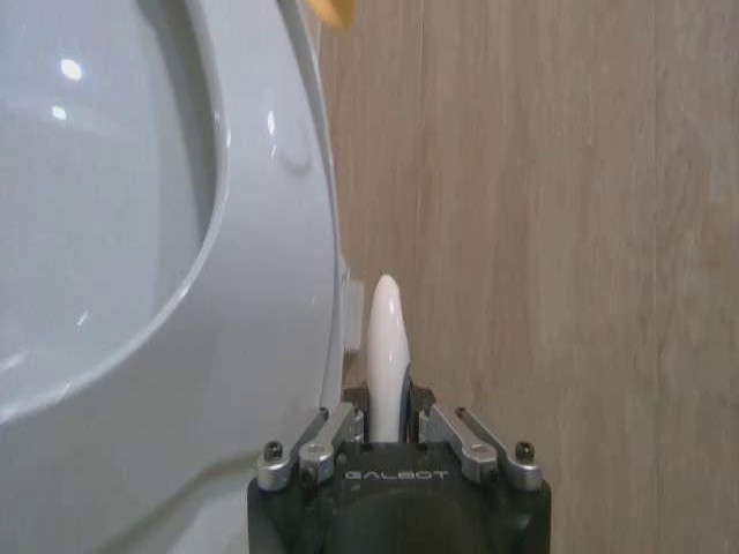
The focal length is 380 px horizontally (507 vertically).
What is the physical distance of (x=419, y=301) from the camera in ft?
1.93

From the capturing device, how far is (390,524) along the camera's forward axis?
106mm

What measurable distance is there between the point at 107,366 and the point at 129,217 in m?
0.09

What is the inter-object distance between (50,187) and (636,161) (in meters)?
0.53

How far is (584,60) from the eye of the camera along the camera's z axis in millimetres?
468

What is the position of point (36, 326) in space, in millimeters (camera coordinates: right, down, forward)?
(-191, 20, 212)

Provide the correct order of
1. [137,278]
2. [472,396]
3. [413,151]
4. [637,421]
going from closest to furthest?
[137,278] → [637,421] → [472,396] → [413,151]

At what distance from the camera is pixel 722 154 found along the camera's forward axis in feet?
1.24

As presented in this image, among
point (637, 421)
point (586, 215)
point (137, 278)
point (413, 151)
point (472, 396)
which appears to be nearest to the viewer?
point (137, 278)

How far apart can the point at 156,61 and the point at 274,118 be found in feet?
0.28

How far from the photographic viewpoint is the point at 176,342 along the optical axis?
205 millimetres

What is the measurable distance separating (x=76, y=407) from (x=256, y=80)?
7.39 inches

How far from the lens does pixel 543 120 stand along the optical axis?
19.36 inches

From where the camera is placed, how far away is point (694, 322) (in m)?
0.38

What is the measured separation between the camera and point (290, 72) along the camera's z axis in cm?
29.6

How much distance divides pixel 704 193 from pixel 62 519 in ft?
1.80

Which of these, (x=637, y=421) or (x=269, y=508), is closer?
(x=269, y=508)

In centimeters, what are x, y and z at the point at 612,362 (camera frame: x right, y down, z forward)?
(26.9, 7.1, 41.9)

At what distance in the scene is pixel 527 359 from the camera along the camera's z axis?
0.48 meters

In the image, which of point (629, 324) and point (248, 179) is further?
point (629, 324)

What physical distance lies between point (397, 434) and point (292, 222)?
0.14m

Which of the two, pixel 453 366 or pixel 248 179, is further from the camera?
pixel 453 366

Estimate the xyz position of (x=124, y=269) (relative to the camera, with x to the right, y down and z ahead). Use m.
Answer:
(-0.158, -0.004, 0.237)
